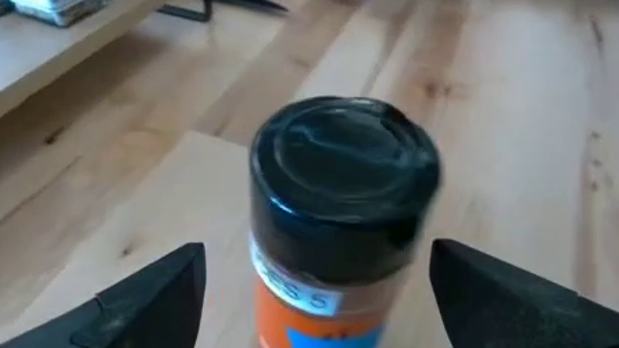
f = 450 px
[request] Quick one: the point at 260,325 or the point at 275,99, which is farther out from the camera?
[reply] The point at 275,99.
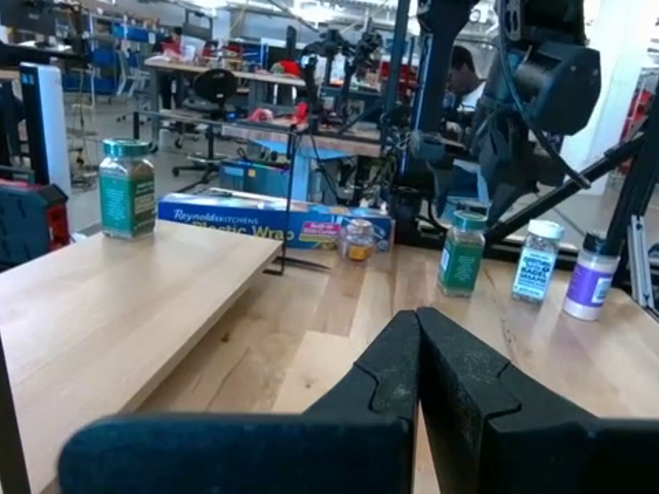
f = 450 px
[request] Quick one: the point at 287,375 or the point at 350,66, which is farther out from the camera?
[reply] The point at 350,66.
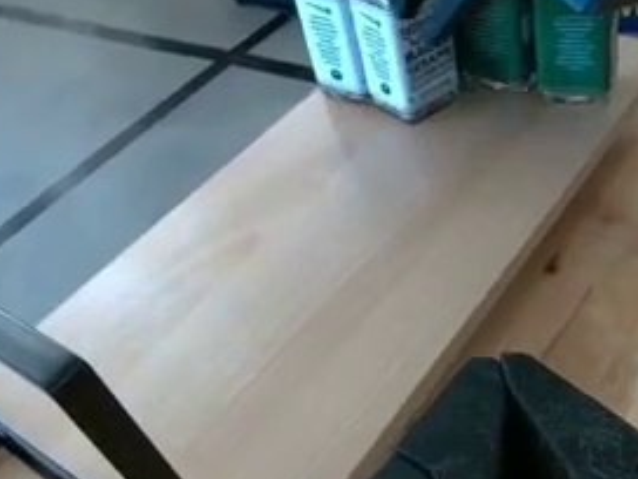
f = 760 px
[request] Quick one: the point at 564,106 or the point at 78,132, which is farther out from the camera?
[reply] The point at 78,132.
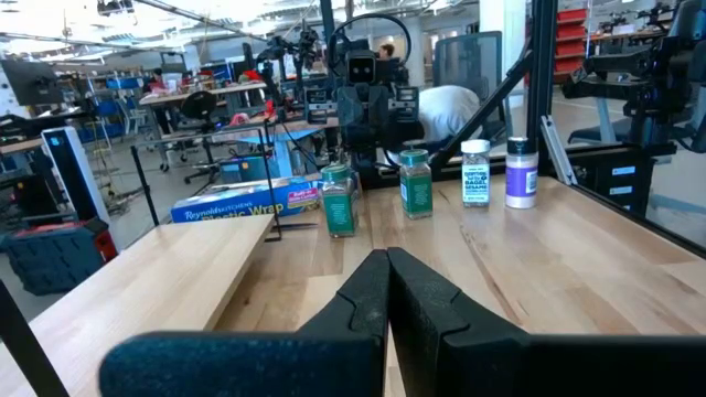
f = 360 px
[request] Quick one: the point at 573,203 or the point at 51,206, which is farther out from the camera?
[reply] The point at 51,206.
